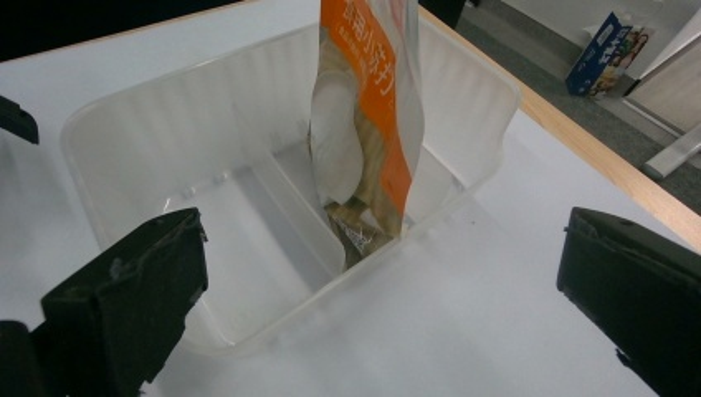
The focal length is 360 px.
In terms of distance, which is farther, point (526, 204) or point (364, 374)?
point (526, 204)

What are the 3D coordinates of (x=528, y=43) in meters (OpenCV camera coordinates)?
(0.786, -0.680, 1.574)

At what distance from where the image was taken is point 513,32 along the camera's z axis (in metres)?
1.622

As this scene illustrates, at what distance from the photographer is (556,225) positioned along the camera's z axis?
27.6cm

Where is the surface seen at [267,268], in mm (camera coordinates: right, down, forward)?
(-55, 47, 240)

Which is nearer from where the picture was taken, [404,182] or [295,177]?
[404,182]

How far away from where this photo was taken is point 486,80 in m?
0.238

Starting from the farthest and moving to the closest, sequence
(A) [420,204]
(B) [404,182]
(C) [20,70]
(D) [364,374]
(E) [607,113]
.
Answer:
(E) [607,113], (C) [20,70], (A) [420,204], (D) [364,374], (B) [404,182]

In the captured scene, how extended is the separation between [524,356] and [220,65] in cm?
25.9

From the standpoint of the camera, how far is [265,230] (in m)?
0.255

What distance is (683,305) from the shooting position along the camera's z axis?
0.193 ft

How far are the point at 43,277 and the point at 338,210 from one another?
192 millimetres

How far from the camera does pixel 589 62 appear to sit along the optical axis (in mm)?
1336

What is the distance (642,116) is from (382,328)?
1640mm

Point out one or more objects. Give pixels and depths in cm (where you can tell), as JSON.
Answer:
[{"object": "clear ribbed plastic bin", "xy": [124, 149]}, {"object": "tall orange-and-white snack pouch", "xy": [364, 124], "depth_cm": 18.6}]

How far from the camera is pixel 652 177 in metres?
1.184

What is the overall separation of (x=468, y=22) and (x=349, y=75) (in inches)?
67.79

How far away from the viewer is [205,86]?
0.220m
